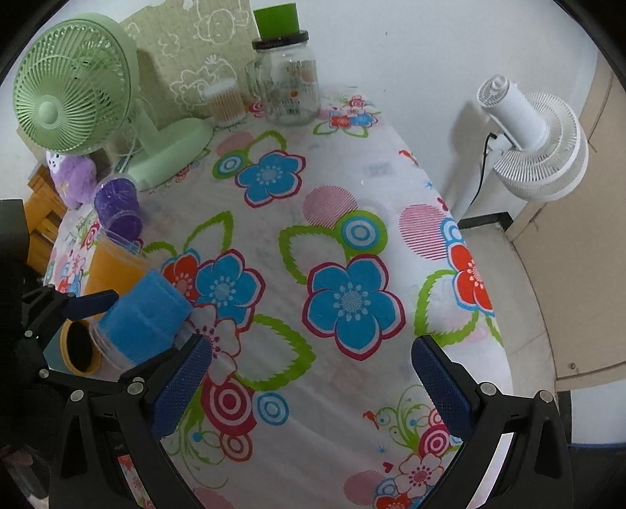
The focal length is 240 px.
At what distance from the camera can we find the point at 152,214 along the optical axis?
0.27 metres

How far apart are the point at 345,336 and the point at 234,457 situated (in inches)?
5.48

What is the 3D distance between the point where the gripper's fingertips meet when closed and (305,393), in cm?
6.8

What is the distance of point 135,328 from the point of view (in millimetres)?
143

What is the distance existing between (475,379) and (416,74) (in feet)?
1.78

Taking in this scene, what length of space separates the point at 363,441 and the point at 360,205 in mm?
212

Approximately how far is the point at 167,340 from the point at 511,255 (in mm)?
1389

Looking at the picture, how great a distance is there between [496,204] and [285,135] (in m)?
1.08

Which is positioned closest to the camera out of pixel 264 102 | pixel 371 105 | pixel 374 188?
pixel 374 188

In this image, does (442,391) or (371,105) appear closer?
(442,391)

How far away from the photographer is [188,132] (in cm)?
31.4

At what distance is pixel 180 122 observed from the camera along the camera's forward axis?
0.34 meters

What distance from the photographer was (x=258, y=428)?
0.508ft

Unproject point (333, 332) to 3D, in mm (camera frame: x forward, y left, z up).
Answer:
(183, -17, -50)

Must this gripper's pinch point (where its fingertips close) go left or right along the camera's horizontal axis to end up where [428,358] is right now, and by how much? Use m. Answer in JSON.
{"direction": "right", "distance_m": 0.051}

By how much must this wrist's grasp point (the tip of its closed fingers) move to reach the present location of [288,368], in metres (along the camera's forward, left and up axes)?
(0.045, 0.018, -0.041)

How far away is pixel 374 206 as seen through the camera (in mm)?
231

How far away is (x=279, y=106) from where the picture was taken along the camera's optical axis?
0.27 m

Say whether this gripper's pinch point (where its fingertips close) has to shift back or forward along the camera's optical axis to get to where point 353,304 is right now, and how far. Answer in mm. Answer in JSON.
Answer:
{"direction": "forward", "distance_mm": 62}

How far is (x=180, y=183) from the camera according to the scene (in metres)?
0.29

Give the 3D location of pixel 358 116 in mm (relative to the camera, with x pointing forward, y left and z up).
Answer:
(309, -73, 231)

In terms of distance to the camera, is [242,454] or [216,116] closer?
[242,454]

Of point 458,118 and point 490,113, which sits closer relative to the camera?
point 490,113

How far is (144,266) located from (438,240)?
0.979 ft

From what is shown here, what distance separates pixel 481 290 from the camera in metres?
0.18

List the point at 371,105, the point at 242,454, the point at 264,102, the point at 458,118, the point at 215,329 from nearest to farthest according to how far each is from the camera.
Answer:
the point at 242,454 < the point at 215,329 < the point at 264,102 < the point at 371,105 < the point at 458,118

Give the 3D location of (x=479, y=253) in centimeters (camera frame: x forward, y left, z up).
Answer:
(96.1, -81.2, 7.1)
